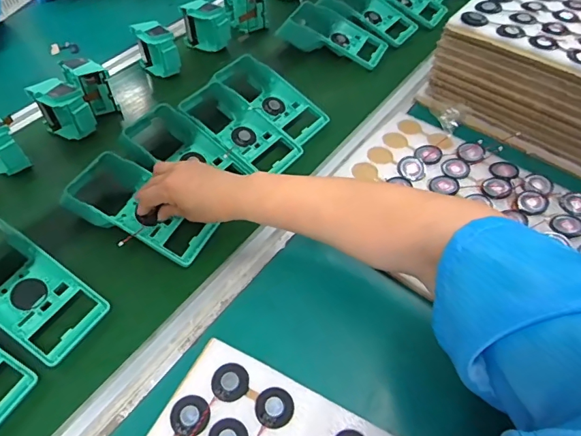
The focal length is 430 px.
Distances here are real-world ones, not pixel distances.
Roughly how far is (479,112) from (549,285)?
416 mm

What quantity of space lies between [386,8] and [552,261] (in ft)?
2.280

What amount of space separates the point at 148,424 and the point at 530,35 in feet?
2.060

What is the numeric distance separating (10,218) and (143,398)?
1.112 feet

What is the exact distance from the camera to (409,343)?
462 mm

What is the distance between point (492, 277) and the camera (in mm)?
310

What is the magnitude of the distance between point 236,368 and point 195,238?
16.6 cm

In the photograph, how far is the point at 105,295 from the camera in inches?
18.09

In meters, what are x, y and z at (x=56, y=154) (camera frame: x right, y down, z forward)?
(-0.343, -0.092, 0.623)

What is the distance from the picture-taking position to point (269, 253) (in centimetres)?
50.3

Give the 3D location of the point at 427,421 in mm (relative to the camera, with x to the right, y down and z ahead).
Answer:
(135, 201, 431)

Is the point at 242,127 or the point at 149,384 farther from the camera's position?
the point at 242,127

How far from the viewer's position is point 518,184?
56.0 cm

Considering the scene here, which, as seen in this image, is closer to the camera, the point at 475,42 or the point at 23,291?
the point at 23,291

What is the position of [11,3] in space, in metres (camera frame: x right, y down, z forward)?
(-1.353, -1.039, 2.055)

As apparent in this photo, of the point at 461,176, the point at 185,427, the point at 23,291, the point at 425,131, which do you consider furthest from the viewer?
the point at 425,131

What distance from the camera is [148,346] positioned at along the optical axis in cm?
43.3

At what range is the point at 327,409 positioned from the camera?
1.271 ft

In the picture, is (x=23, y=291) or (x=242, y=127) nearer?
(x=23, y=291)

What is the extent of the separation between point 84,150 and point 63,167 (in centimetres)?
3.9

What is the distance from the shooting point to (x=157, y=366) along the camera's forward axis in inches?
16.48

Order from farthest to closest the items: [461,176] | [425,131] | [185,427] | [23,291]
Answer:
[425,131]
[461,176]
[23,291]
[185,427]

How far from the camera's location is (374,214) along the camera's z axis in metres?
0.392
